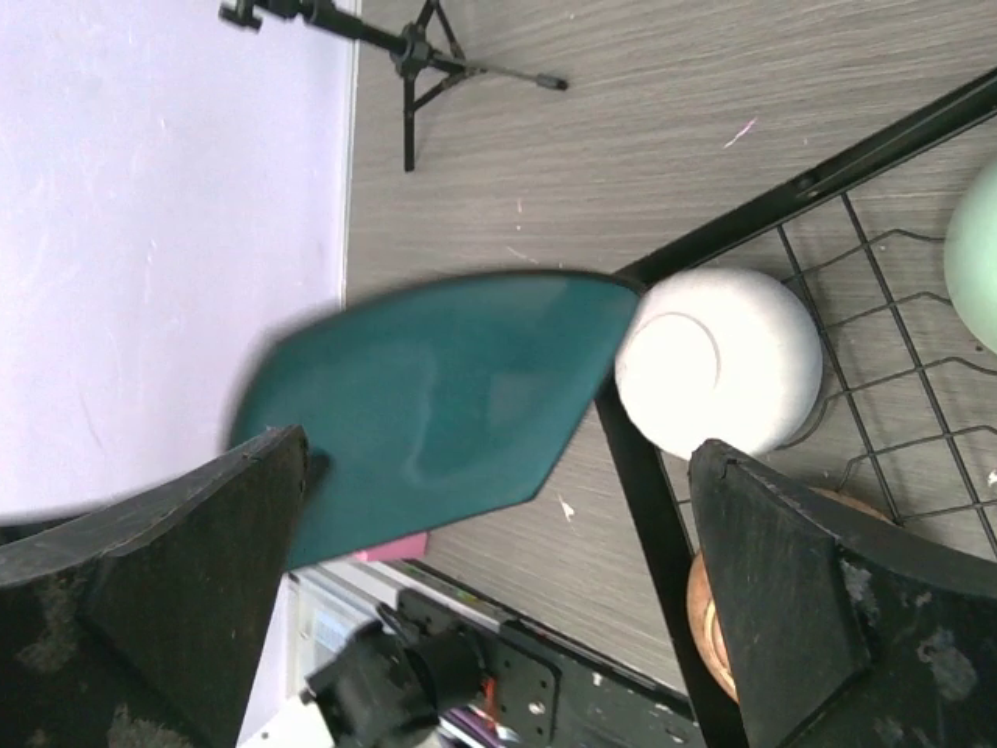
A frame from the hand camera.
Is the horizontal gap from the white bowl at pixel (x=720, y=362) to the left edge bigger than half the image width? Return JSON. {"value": "yes"}
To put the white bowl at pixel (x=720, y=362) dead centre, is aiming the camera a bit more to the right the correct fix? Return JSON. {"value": "yes"}
